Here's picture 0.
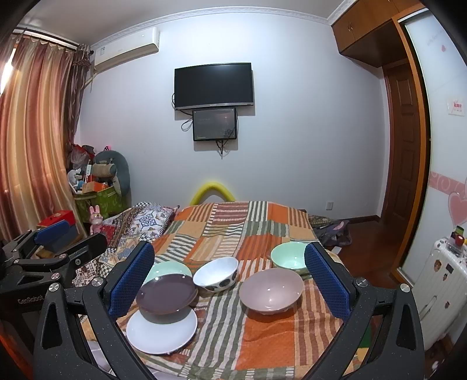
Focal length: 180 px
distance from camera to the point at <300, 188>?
about 173.9 cm
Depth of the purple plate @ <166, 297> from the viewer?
about 43.9 cm
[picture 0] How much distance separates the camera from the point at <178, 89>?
about 142.3 cm
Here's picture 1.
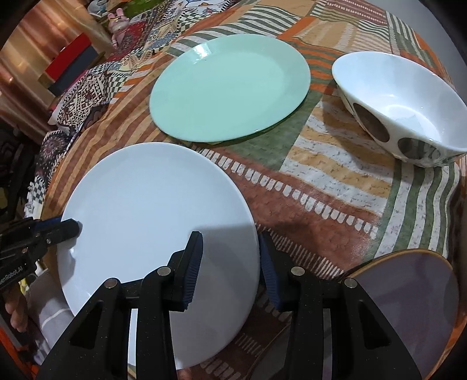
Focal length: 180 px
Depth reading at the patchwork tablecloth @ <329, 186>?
about 10.7 cm
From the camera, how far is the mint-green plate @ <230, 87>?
about 16.6 cm
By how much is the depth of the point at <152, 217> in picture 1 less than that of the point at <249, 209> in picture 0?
82.0 cm
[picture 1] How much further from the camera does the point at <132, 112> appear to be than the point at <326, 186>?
about 7.2 cm
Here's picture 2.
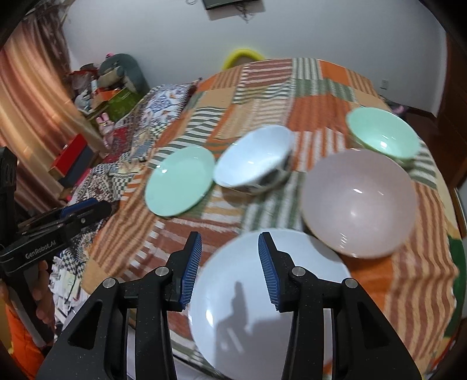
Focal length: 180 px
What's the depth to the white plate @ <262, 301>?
about 18.7 cm
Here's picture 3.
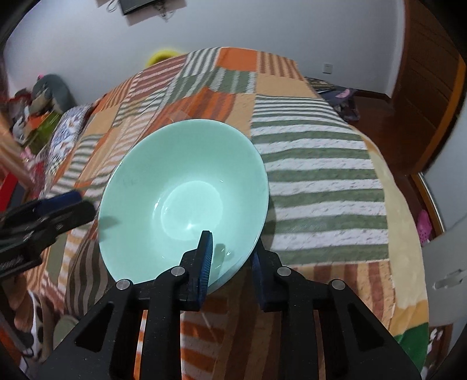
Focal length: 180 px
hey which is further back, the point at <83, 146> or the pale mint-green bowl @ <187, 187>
the point at <83, 146>
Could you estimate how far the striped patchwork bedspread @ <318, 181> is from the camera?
about 15.7 cm
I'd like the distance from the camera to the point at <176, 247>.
about 15.2 cm
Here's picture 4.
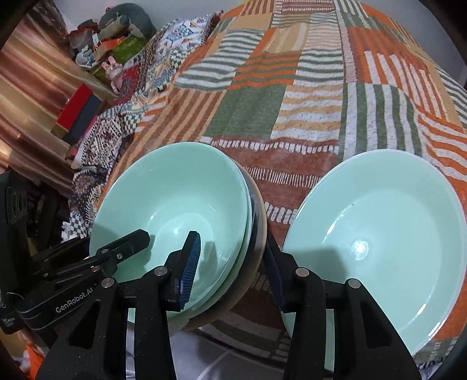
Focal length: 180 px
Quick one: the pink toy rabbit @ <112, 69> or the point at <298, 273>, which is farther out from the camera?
the pink toy rabbit @ <112, 69>
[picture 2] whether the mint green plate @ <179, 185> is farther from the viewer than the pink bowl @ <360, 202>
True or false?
true
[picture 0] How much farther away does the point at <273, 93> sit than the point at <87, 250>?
about 137.8 cm
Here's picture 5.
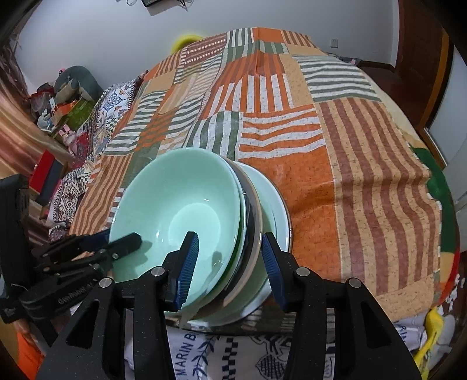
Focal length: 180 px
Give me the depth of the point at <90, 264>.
about 9.8 cm
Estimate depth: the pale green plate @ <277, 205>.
about 16.3 cm
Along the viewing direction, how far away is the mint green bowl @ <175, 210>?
about 18.5 cm
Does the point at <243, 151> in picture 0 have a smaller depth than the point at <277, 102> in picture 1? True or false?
false
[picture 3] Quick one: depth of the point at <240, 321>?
about 11.0 cm
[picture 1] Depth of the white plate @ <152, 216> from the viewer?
about 13.5 cm
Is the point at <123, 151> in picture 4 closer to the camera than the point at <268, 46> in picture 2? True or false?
true
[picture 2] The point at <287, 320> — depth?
about 16.3 cm
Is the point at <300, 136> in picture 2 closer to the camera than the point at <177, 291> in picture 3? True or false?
false
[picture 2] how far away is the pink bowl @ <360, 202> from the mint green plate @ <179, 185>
about 34.3 cm
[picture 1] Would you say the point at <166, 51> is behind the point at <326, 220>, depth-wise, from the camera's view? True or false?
true
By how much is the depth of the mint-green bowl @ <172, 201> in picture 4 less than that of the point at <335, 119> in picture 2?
12.1 cm
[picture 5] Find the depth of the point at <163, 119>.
about 40.6 cm
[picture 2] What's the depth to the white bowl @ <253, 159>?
about 33.0 cm
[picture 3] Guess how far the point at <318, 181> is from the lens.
about 15.7 cm
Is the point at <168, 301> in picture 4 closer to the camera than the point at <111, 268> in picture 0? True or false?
true
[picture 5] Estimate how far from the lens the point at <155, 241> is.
about 17.6 cm
